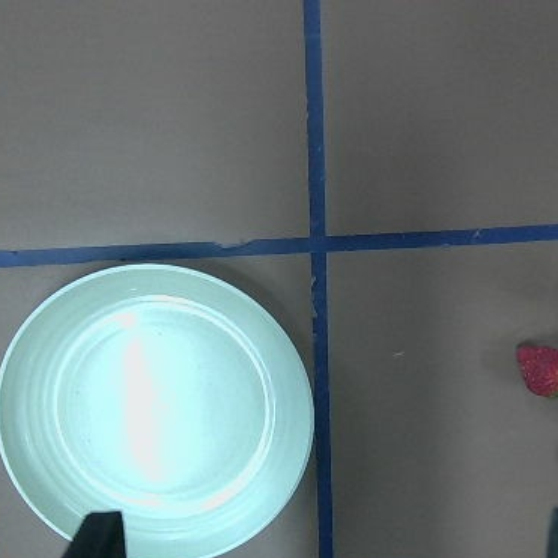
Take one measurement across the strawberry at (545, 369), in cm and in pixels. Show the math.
Physical span ~ 3.2 cm
Opposite edges: (545, 346), (545, 397)
Span in the image = 397 - 346 = 51 px
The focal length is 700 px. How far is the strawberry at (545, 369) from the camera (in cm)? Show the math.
Distance = focal length * physical span / span in the image = 700 * 3.2 / 51 = 43.9 cm
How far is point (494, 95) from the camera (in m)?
0.421
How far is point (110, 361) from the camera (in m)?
0.446
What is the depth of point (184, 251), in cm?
43.8
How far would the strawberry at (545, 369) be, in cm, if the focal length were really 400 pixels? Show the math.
Distance = focal length * physical span / span in the image = 400 * 3.2 / 51 = 25.1 cm
